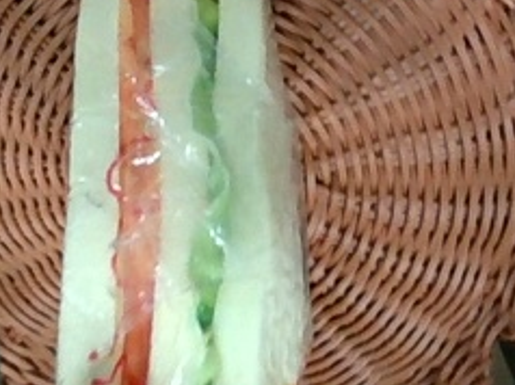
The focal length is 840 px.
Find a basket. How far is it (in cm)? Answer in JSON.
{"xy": [494, 83], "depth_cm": 26.5}
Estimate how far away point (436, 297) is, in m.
0.286
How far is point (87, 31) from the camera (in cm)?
22.4
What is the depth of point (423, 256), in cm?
28.1
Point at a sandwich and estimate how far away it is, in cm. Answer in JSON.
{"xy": [182, 288], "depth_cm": 19.1}
